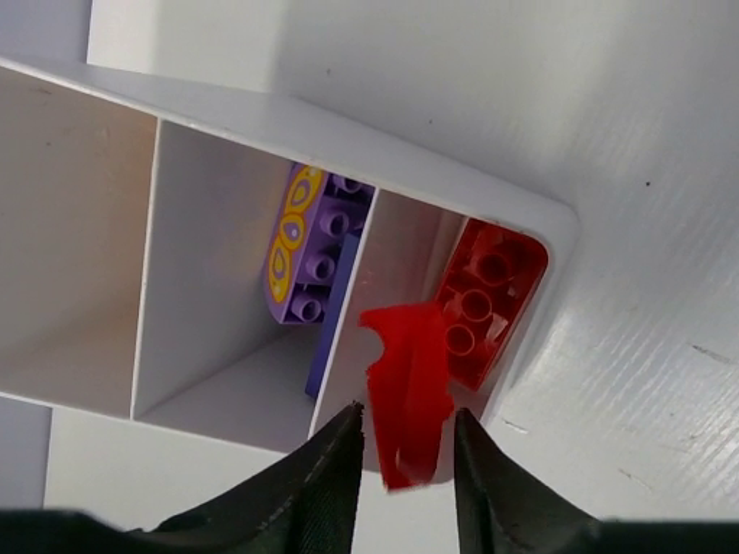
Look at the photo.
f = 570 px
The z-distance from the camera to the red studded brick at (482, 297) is 19.7 centimetres.
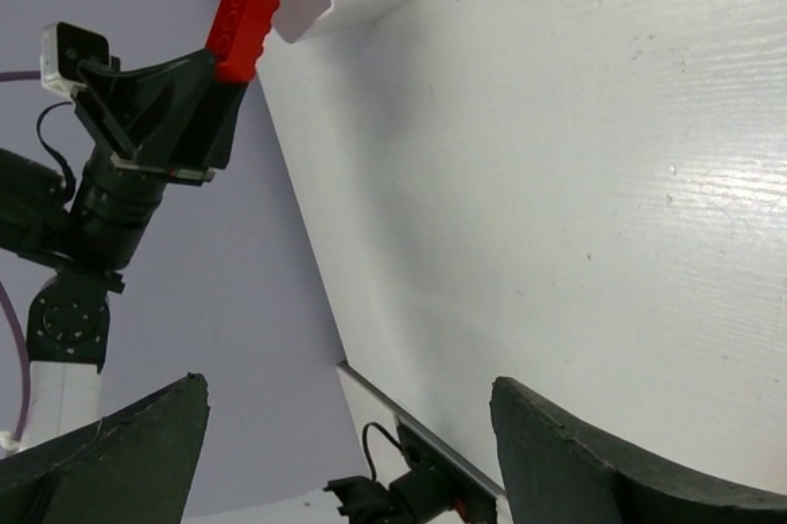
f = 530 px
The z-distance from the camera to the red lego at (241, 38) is 32.8 centimetres.
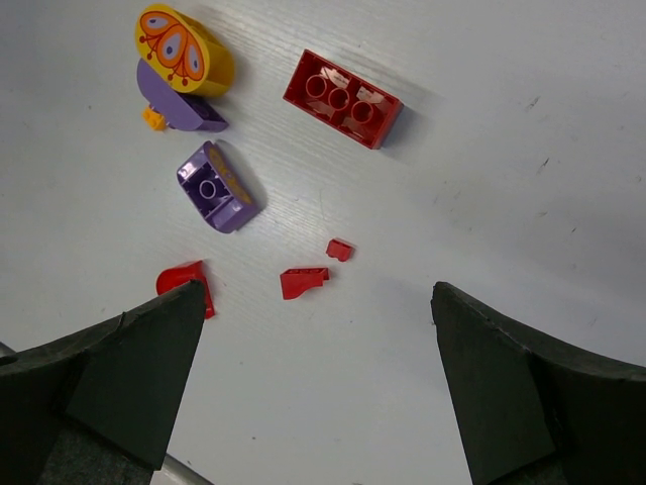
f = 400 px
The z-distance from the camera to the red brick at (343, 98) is 24.1 centimetres.
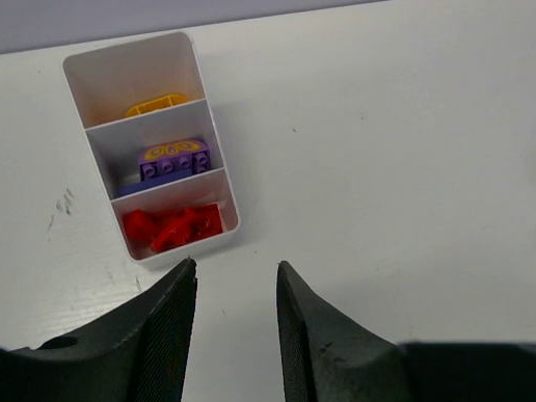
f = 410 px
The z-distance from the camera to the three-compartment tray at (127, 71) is 31.9 centimetres.
